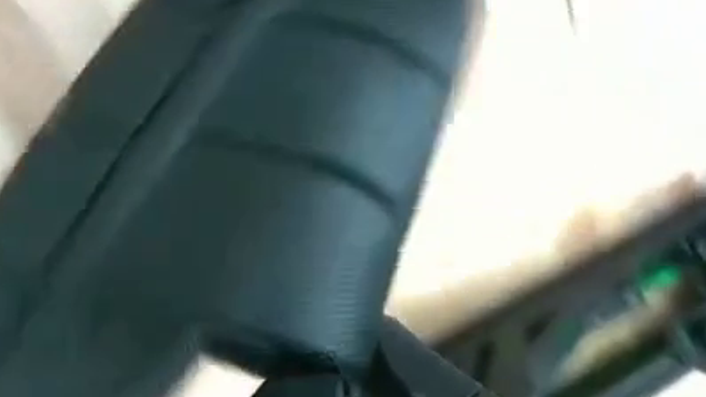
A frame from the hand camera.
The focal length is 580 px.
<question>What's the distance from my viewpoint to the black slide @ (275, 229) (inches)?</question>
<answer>Roughly 4.3 in from the viewpoint.</answer>
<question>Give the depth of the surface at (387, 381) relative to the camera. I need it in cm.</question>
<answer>I'd say 8.2 cm.</answer>
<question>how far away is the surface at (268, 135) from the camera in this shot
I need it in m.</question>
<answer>0.121 m from the camera.</answer>
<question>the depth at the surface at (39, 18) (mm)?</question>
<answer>167 mm.</answer>
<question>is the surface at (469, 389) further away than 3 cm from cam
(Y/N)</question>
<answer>Y.</answer>
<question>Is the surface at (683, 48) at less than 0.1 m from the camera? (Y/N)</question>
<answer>N.</answer>
